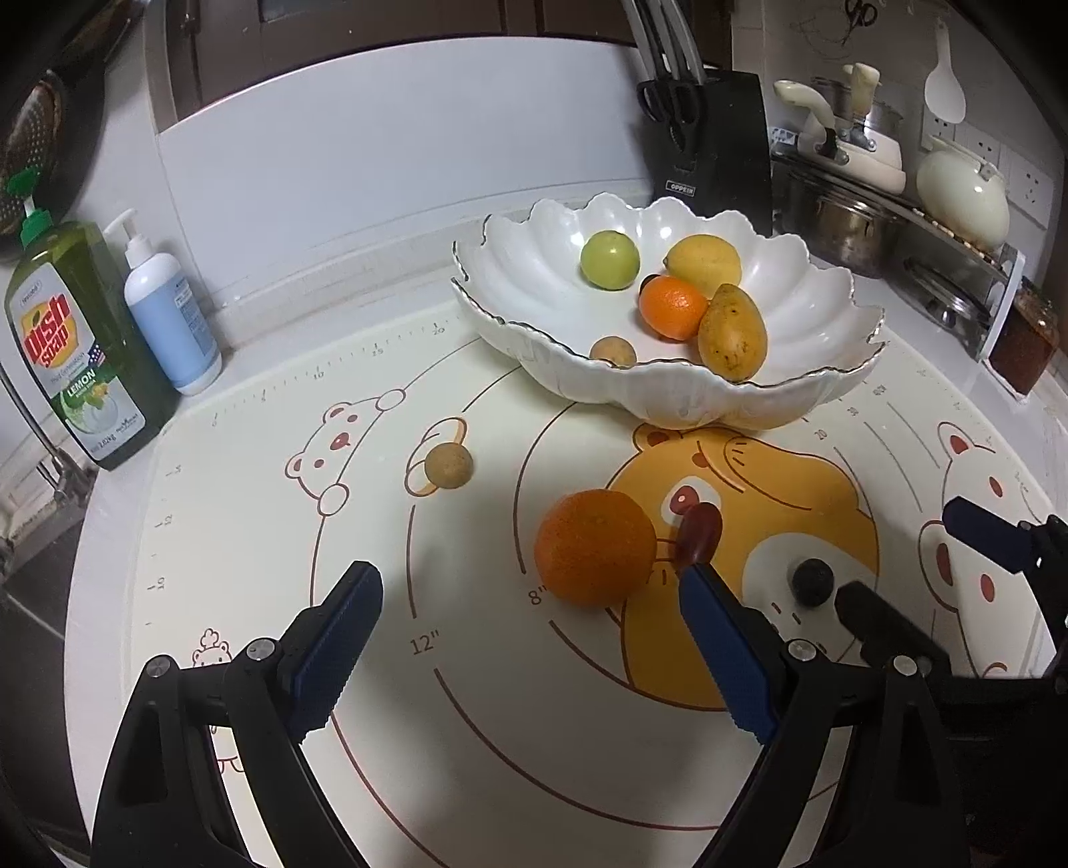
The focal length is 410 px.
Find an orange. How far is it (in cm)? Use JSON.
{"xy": [595, 547], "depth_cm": 13.9}
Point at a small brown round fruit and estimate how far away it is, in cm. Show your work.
Pixel: (450, 465)
Edges: (424, 465), (473, 465)
Size in the image = 473 - 424 = 49 px
Physical size ~ 2.3 cm
Depth = focal length * physical size / size in the image = 410 * 2.3 / 49 = 19.2 cm
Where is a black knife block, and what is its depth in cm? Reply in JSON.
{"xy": [728, 176], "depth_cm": 33.6}
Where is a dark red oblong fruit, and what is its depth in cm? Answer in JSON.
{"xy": [699, 535], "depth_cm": 15.6}
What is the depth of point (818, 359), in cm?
22.1
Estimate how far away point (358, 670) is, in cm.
14.1
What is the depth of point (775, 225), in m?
0.491
